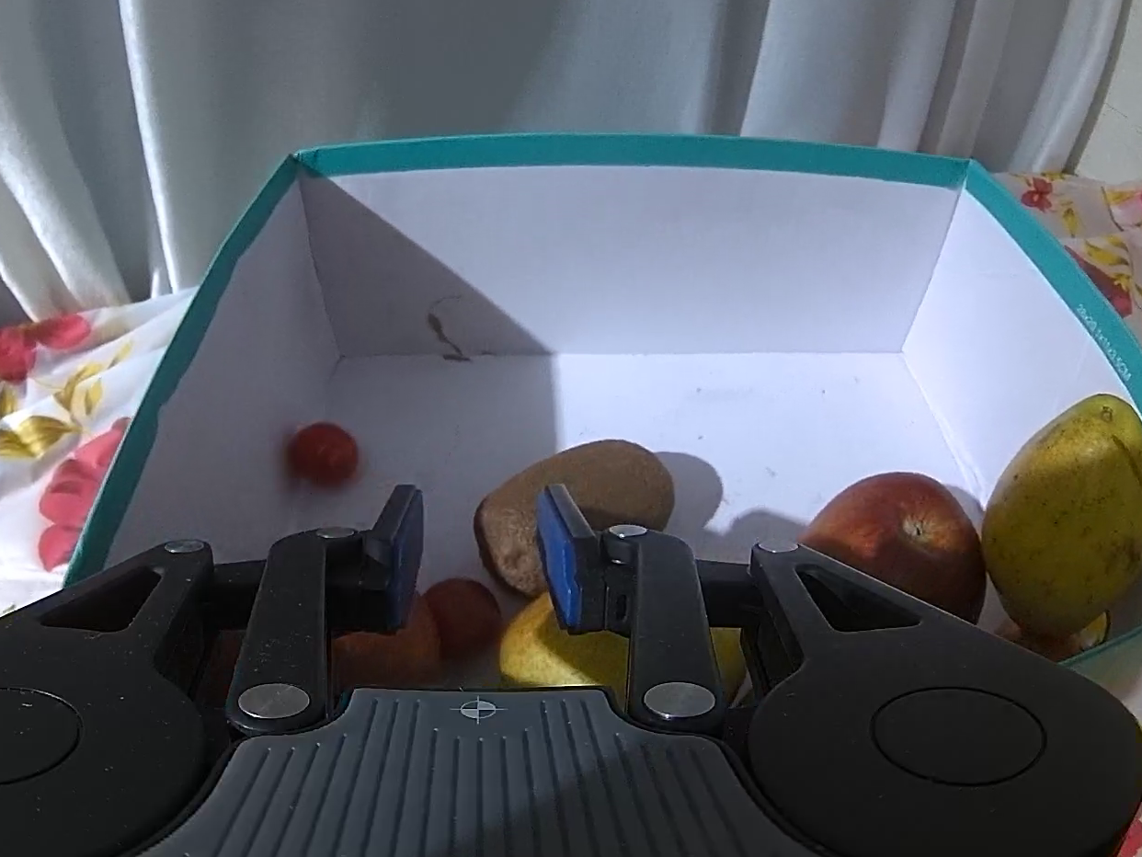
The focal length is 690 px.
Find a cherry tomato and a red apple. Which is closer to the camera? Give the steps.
Cherry tomato: pixel (323, 452), depth ≈ 25.7 cm
Red apple: pixel (899, 542), depth ≈ 16.5 cm
Compare the depths: 16.5 < 25.7
Closer to the camera: red apple
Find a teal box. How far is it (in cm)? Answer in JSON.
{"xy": [668, 154], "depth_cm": 24.2}
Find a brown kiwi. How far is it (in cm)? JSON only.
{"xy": [609, 476], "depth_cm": 21.7}
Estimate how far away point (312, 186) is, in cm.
25.8
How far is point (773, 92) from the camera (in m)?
0.372
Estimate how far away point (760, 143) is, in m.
0.238
